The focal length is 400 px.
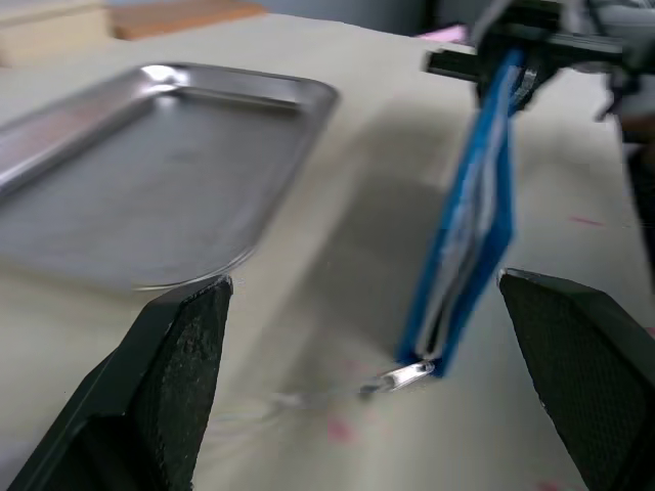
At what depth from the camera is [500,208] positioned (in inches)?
5.18

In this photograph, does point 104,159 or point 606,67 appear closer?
point 606,67

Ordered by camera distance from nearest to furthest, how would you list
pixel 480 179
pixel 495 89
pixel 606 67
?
pixel 480 179, pixel 495 89, pixel 606 67

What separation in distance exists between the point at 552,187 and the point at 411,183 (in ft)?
0.36

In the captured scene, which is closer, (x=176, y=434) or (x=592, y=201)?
(x=176, y=434)

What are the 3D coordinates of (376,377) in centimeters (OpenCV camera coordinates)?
(1.9, 5.6, 17.1)

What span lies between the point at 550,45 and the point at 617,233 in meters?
0.13

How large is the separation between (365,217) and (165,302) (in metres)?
0.19

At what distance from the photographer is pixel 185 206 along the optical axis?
0.27 m

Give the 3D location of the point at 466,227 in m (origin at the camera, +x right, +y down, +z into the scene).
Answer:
(0.046, -0.007, 0.136)

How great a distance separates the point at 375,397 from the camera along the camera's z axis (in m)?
0.16

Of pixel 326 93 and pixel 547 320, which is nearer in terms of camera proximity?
pixel 547 320

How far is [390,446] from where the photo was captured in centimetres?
14.9

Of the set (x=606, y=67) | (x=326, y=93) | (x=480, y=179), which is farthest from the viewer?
(x=326, y=93)

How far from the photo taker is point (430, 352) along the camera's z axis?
16.5cm

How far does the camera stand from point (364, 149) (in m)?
0.34

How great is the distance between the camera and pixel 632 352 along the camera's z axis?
0.202 feet

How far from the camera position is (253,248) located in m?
0.21

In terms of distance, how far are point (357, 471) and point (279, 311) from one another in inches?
3.16

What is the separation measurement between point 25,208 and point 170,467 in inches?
10.59

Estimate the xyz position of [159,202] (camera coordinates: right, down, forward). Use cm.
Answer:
(-11.6, -3.1, 27.0)

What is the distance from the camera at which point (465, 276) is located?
14.2 cm
